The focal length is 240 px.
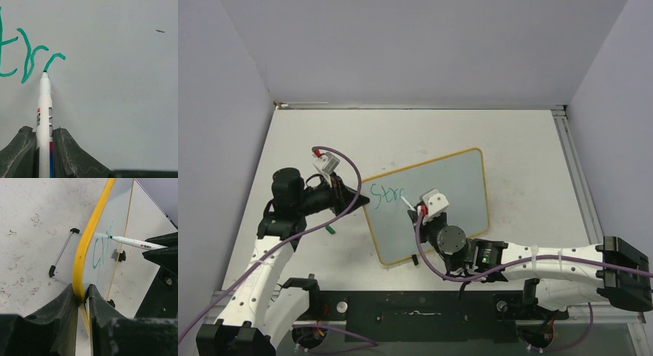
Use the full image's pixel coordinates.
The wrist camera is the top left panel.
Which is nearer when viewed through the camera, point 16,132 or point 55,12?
point 55,12

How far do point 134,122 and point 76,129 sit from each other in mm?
46

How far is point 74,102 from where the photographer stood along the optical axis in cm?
18.8

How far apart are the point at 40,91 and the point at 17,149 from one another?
0.06m

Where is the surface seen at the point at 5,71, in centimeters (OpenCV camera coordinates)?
(-6.6, -1.4, 18.1)

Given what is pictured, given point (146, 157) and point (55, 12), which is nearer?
point (55, 12)

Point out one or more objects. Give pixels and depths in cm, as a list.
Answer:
- board (158, 81): 18.3 cm
- white marker (44, 109): 14.1 cm

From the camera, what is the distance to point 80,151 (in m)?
0.10

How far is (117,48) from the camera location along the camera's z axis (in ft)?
0.58

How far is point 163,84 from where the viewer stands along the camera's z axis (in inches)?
7.23

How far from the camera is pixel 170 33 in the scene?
0.567 feet

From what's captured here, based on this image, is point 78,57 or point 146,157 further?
point 146,157

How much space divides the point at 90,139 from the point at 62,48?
0.252 feet

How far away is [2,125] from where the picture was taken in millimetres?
195

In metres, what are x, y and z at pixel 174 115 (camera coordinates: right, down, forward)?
(0.063, 0.020, 0.190)

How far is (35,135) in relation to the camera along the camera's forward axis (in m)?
0.12

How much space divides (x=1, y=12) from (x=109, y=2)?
0.08 metres

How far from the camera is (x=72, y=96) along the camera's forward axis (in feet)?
0.61
